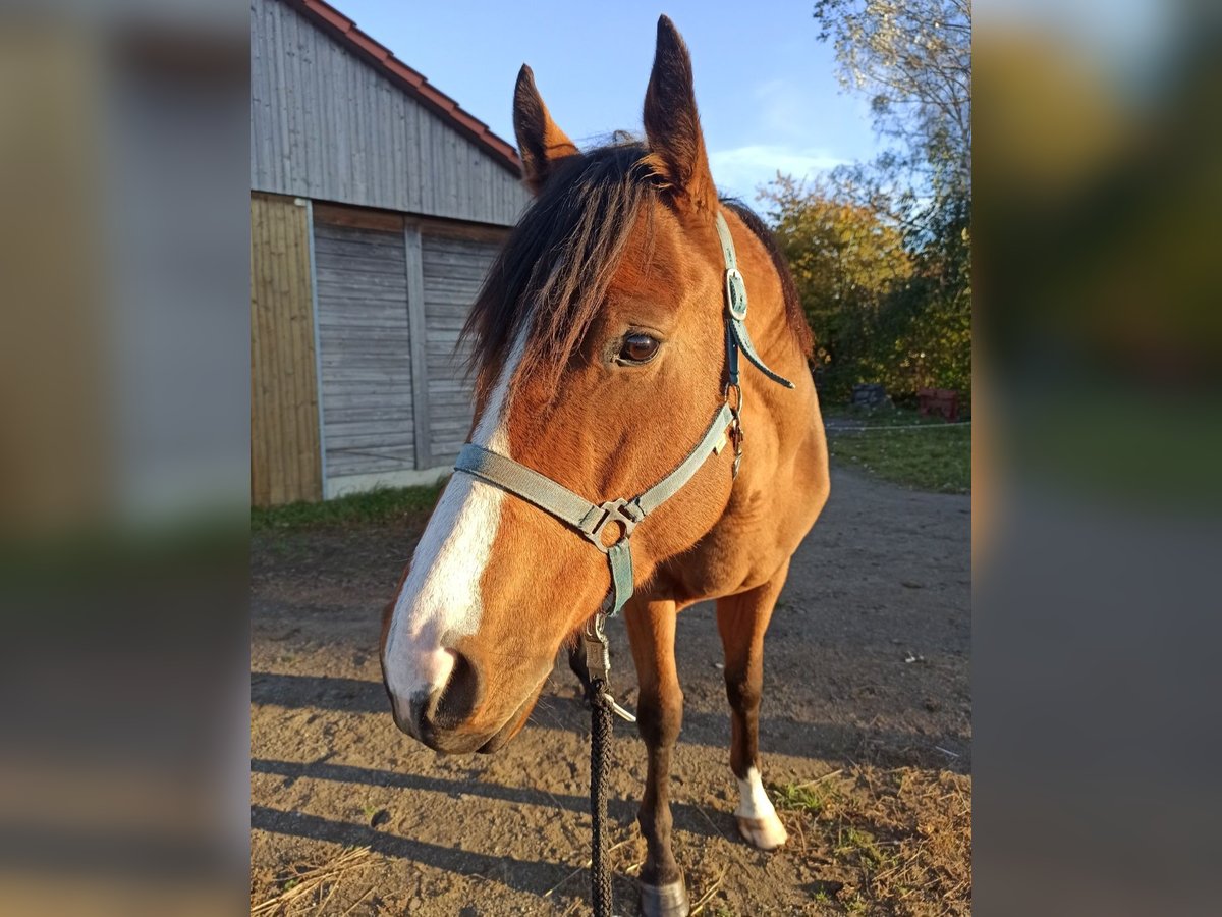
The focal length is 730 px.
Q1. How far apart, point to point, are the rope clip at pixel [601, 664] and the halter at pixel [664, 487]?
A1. roughly 8.5 in

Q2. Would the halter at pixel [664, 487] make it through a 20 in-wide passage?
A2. yes

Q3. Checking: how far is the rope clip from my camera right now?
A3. roughly 28.2 in

